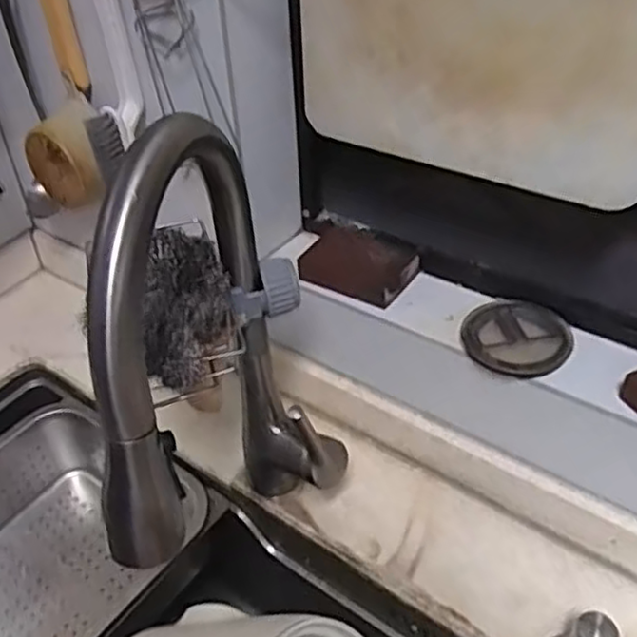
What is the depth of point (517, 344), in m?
0.563
